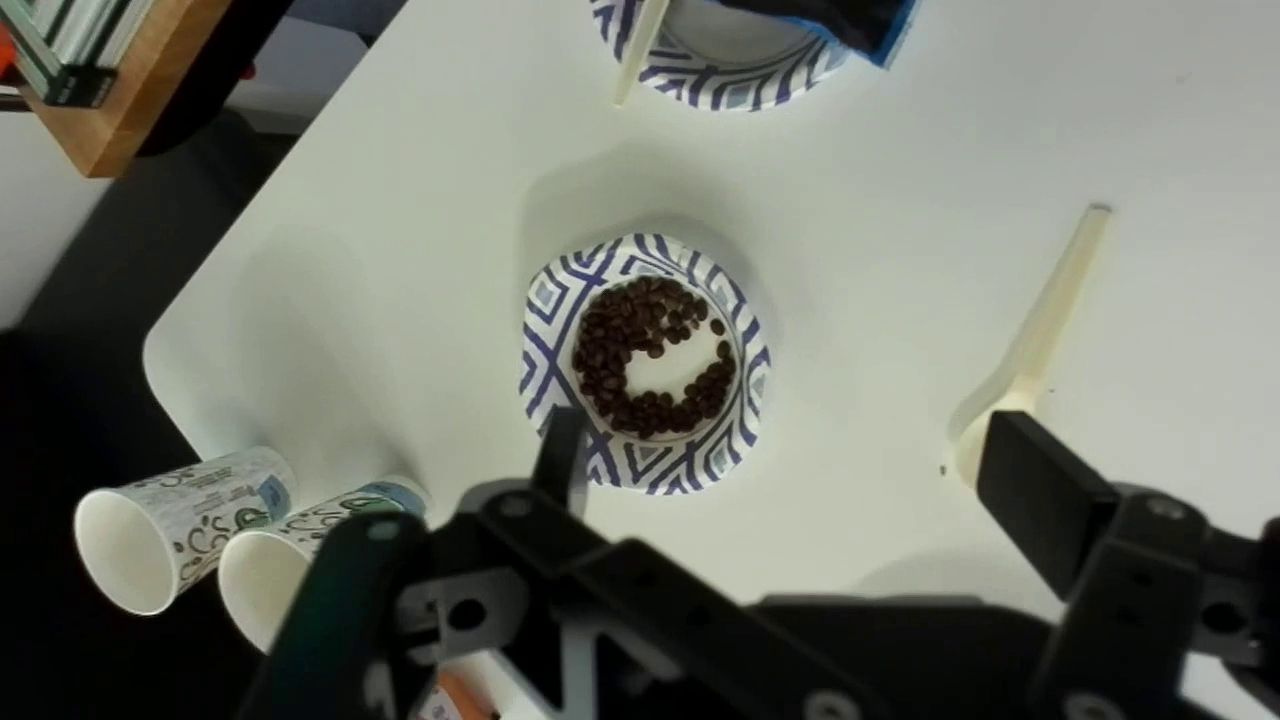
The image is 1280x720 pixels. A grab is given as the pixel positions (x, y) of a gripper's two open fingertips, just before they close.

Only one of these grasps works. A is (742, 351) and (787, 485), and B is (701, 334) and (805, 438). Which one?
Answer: B

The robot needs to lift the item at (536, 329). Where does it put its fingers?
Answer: [[569, 241], [662, 367]]

